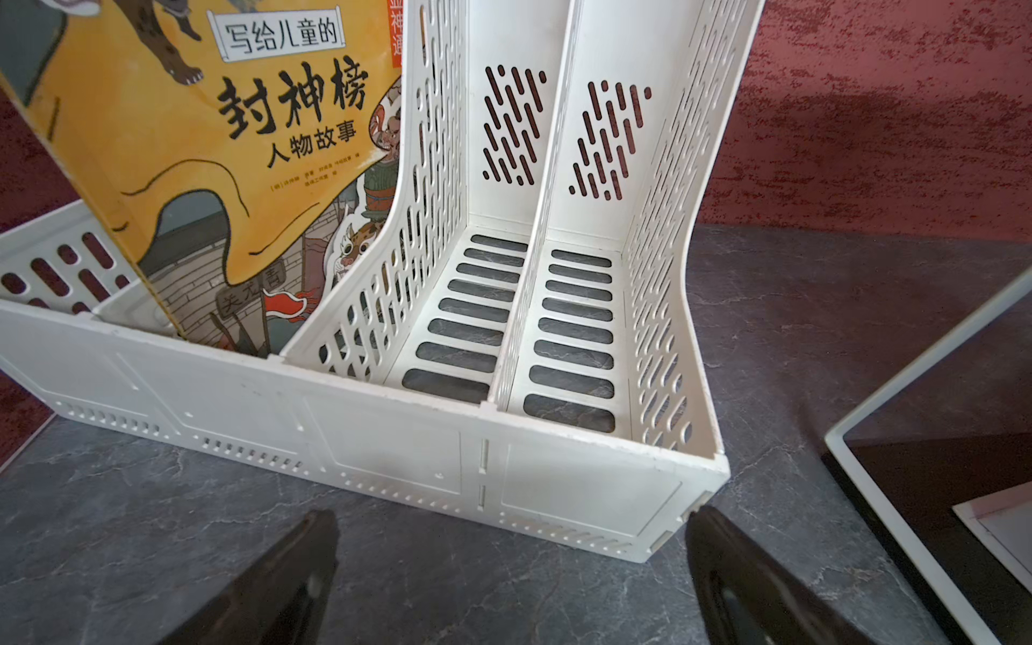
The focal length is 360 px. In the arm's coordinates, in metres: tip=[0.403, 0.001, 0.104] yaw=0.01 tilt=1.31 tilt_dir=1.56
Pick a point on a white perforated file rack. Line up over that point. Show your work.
White perforated file rack: at (406, 377)
Where the gripper would land: (493, 616)
Error right in the picture ≈ -0.062 m
Error up in the picture ≈ 0.117 m
Picture right, in the arm's axes = (cos(yaw), sin(yaw)) = (cos(0.01), sin(0.01)) = (1.000, 0.010)
Picture up, in the arm's axes = (-sin(yaw), cos(yaw)) = (-0.010, 1.000)
Move = error right × picture right + error up × picture up = -0.062 × (1.000, 0.010) + 0.117 × (-0.010, 1.000) = (-0.063, 0.116) m
New position = tip + move = (0.403, 0.001) + (-0.063, 0.116) = (0.340, 0.117) m
Distance to move = √((-0.063)² + 0.116²) = 0.132 m
Lined up already (within 0.02 m)? 0.132 ≥ 0.02, so no
